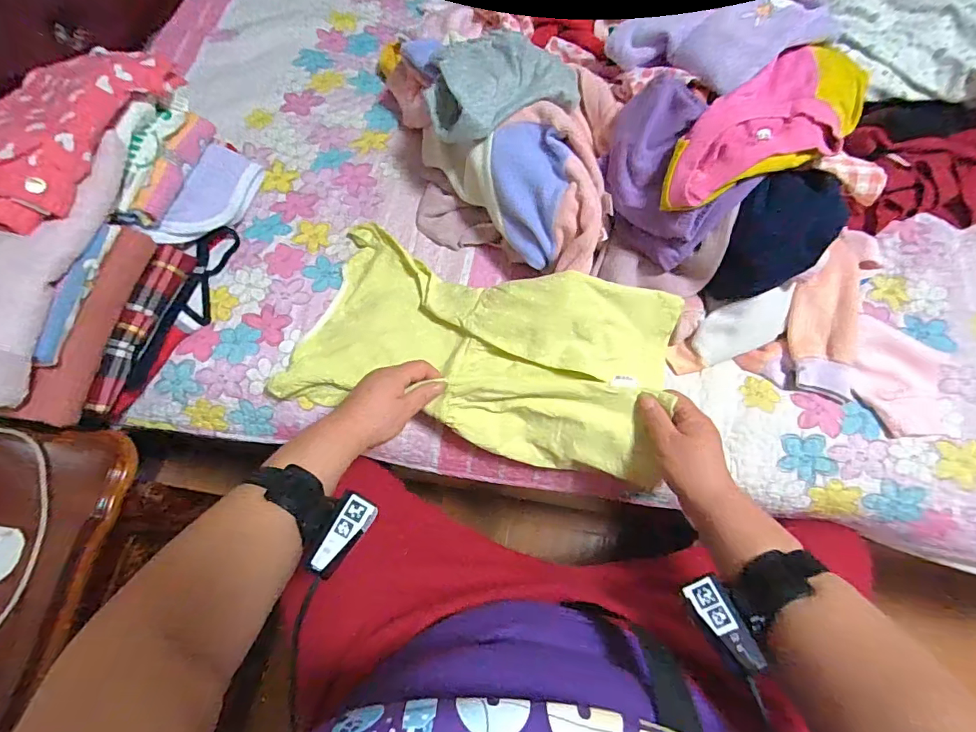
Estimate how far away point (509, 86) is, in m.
0.562
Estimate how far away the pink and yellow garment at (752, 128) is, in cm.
49.5
